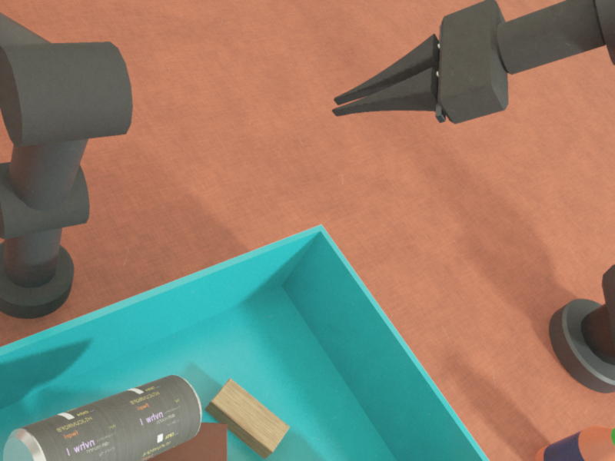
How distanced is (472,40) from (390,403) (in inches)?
14.27

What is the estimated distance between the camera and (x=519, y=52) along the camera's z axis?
1.617ft

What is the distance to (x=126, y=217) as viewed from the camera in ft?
2.29

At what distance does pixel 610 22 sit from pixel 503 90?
88mm

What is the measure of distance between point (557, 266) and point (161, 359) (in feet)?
2.08

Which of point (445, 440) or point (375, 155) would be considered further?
point (375, 155)

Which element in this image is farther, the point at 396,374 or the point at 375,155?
the point at 375,155

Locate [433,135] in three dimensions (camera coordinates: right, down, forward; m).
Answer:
(0.208, -0.157, 1.019)

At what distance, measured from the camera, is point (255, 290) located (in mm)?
680

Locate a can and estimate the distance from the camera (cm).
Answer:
(114, 426), 42.0 cm

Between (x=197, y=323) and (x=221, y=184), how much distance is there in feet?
0.67

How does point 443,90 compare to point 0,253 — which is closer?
point 443,90

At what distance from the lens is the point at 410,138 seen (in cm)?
99.0

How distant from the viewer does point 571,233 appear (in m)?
1.01

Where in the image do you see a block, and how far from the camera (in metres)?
(247,419), 0.590 metres

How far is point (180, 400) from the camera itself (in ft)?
1.53

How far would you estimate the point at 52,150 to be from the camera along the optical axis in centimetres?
39.9

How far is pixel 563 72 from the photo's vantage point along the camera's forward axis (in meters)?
1.34

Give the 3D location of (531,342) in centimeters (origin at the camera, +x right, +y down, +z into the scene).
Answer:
(30.5, 15.2, 83.6)
